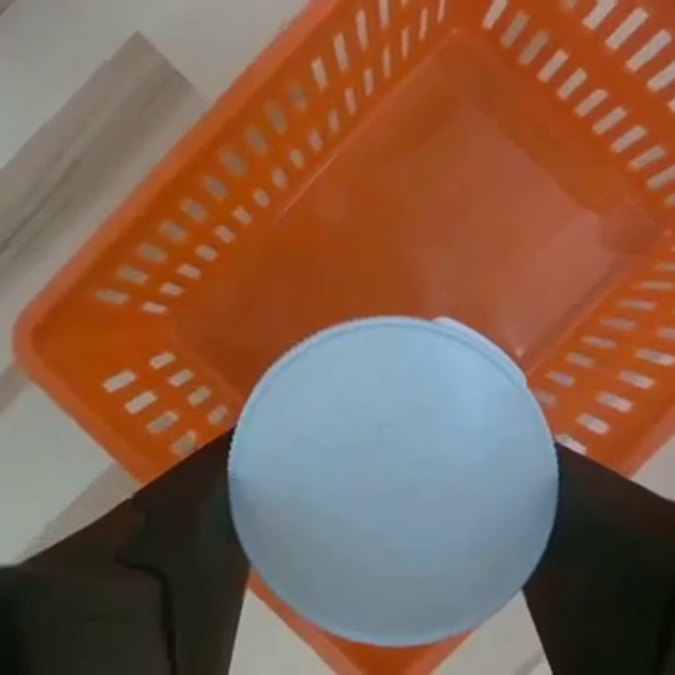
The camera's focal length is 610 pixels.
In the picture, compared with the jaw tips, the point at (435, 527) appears lower.
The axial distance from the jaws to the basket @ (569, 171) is 0.08 meters.
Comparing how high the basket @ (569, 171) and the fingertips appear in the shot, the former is higher.
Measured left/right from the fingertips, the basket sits 0.06 meters to the right.
